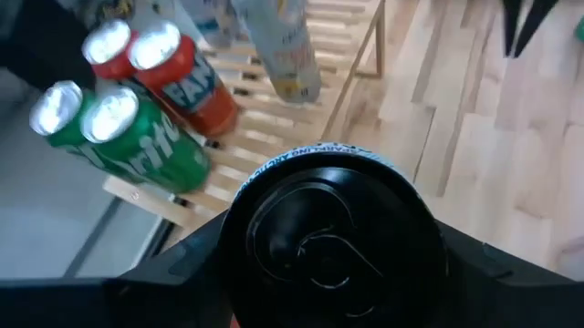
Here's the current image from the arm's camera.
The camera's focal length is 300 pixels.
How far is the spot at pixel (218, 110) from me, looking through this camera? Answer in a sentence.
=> It's about 13.2 inches away.
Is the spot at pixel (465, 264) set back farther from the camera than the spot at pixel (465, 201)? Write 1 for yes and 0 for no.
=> 0
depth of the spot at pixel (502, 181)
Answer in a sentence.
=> I'd say 16.5 inches.
